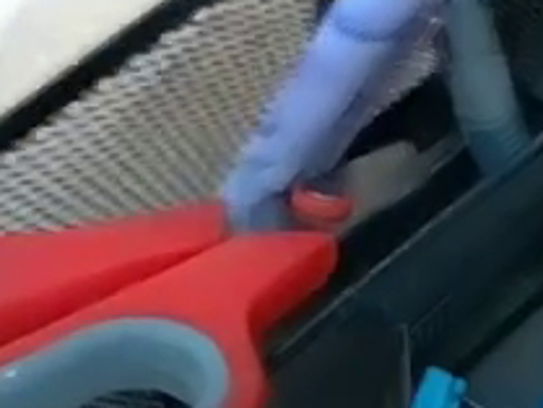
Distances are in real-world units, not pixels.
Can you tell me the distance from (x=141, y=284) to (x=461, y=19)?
0.208 ft

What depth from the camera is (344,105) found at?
133mm

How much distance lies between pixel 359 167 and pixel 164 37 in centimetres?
4.0

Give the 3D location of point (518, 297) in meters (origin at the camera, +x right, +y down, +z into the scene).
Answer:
(0.060, 0.023, 0.199)

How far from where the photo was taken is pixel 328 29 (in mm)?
126

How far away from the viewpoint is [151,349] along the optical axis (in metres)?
0.102

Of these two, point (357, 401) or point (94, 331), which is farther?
point (94, 331)

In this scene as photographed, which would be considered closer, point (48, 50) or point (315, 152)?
point (315, 152)

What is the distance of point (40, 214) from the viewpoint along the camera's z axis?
14.2 centimetres

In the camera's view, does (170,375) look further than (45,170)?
No

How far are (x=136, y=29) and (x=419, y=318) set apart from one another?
3.43 inches

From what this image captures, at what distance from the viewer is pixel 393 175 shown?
0.481 feet

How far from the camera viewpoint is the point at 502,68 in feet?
0.453

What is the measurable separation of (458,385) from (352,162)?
0.240 feet

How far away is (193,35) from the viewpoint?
136mm

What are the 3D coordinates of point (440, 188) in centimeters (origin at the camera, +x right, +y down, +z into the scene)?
(3.0, -0.3, 14.6)

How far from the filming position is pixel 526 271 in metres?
0.200
